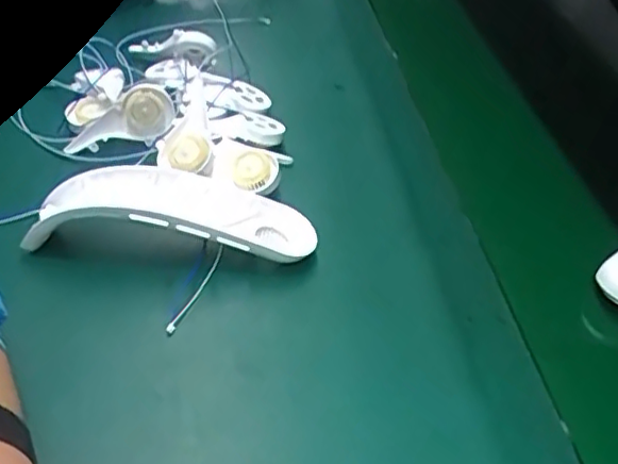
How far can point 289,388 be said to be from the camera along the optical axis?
0.40 meters

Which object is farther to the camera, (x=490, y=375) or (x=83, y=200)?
(x=83, y=200)

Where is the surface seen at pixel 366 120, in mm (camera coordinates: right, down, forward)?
(59, -113, 671)

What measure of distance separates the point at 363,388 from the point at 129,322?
0.16m

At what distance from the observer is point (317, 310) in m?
0.46

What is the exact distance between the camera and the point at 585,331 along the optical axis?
1.687ft

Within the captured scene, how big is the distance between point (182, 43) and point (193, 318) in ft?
1.10

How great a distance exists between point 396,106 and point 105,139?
282mm

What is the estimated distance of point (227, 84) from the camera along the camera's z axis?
609 millimetres

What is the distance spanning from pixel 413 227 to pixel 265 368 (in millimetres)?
201

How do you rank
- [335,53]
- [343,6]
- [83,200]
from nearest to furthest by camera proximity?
[83,200] → [335,53] → [343,6]

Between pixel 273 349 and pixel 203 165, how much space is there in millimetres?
176

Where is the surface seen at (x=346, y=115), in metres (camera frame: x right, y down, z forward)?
(0.040, -0.124, 0.700)

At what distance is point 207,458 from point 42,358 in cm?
12.4

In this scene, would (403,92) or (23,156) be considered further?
(403,92)

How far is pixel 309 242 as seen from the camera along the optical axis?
18.76 inches

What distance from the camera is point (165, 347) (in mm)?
415

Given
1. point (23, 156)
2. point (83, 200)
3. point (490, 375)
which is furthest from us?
point (23, 156)

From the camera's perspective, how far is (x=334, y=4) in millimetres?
892

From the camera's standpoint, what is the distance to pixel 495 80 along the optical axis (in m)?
0.86

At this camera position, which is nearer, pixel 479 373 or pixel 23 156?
pixel 479 373

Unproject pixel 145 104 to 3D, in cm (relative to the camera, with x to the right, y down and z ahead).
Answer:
(-13.9, -10.8, 56.0)

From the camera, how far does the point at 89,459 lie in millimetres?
356
